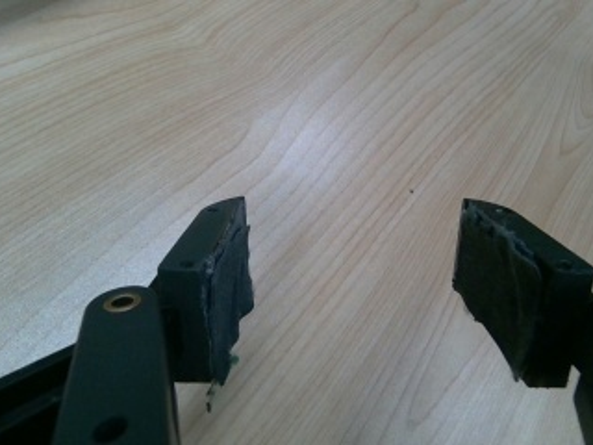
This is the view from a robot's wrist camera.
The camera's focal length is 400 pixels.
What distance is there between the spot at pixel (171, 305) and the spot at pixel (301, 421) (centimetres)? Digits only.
8.9

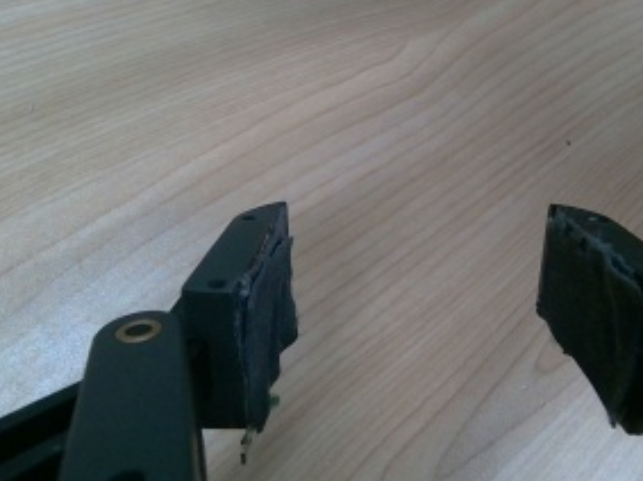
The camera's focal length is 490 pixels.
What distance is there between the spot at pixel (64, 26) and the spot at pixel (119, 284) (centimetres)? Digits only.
9.6

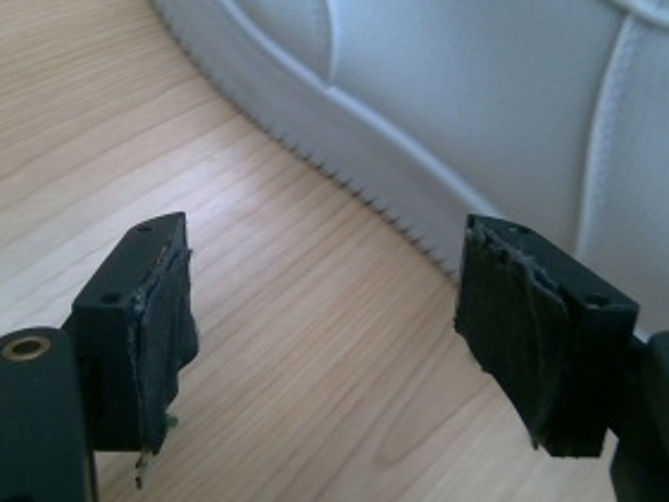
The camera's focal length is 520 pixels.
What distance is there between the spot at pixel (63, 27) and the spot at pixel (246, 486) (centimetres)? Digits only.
14.7

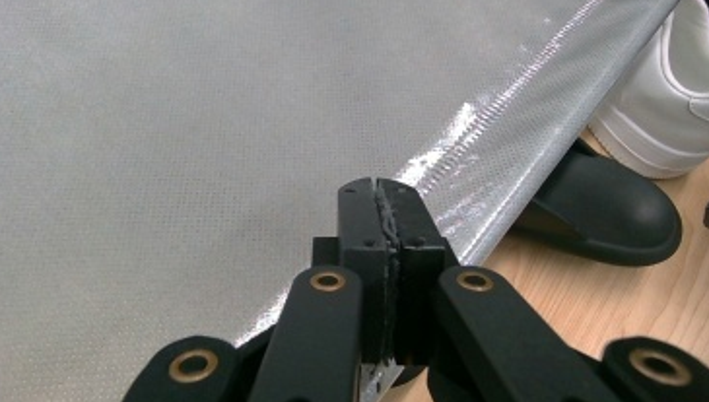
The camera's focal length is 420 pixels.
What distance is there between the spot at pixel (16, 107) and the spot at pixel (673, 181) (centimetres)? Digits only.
48.0

